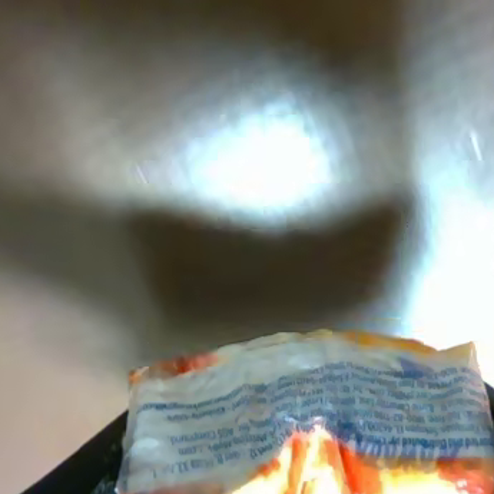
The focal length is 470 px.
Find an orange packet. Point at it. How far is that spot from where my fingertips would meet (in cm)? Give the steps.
Where the fingertips would meet: pixel (304, 426), depth ≈ 9.5 cm
Orange packet: pixel (308, 415), depth ≈ 6.3 cm
Ahead = object depth - fingertip depth = 6.3 - 9.5 = -3.2 cm
Right of the fingertips ≈ 0.1 cm
Down from the fingertips ≈ -1.3 cm
Straight-line distance = sqrt(ahead^2 + right^2 + down^2) = sqrt((-3.2)^2 + 0.1^2 + (-1.3)^2) = 3.5 cm
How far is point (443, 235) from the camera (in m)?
0.093
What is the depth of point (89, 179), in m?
0.071
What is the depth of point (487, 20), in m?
0.062
